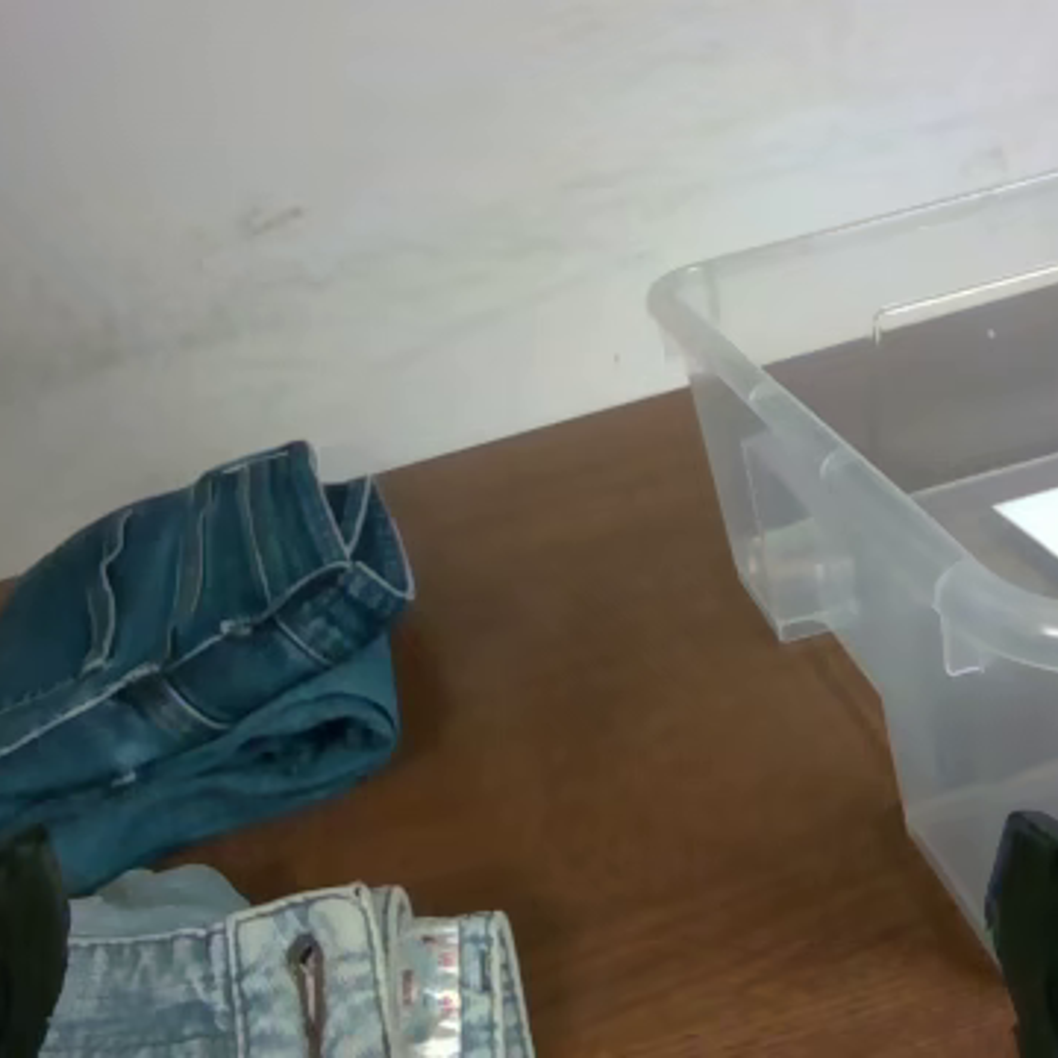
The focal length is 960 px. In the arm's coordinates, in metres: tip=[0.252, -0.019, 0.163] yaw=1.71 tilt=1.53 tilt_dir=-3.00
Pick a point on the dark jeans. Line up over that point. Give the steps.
Dark jeans: pixel (168, 703)
Going straight down, the gripper lands: below the image
Gap right in the image ≈ -0.165 m
Gap up in the image ≈ 0.213 m
Image right, in the arm's axes = (cos(yaw), sin(yaw)) = (cos(1.71), sin(1.71)) = (-0.139, 0.990)
Image up, in the arm's axes = (-sin(yaw), cos(yaw)) = (-0.990, -0.139)
Move = gap right * image right + gap up * image up = -0.165 * (-0.139, 0.990) + 0.213 * (-0.990, -0.139) = (-0.188, -0.193) m
Goal = tip + move = (0.252, -0.019) + (-0.188, -0.193) = (0.064, -0.212) m
Length of the move = sqrt((-0.188)^2 + (-0.193)^2) = 0.269 m
Lined up to begin with (within 0.02 m)? 0.269 >= 0.02, so no
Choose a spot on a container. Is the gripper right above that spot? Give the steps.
Container: pixel (959, 354)
Going straight down, the gripper lands: below the image
Gap right in the image ≈ 0.170 m
Gap up in the image ≈ 0.335 m
Image right, in the arm's axes = (cos(yaw), sin(yaw)) = (cos(1.71), sin(1.71)) = (-0.139, 0.990)
Image up, in the arm's axes = (-sin(yaw), cos(yaw)) = (-0.990, -0.139)
Move = gap right * image right + gap up * image up = 0.170 * (-0.139, 0.990) + 0.335 * (-0.990, -0.139) = (-0.355, 0.122) m
Goal = tip + move = (0.252, -0.019) + (-0.355, 0.122) = (-0.103, 0.103) m
Length of the move = sqrt((-0.355)^2 + 0.122^2) = 0.375 m
Lined up (within 0.02 m)? 0.375 >= 0.02, so no
